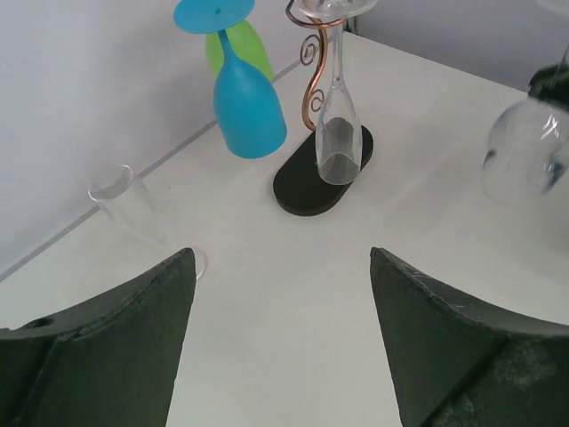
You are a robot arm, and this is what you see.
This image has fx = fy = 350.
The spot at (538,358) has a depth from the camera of 2.0 inches.
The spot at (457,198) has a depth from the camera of 21.1 inches.
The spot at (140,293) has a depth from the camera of 3.8 inches.
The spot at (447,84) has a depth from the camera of 27.2 inches.
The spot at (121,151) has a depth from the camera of 26.2 inches.
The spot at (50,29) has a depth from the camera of 19.4 inches.
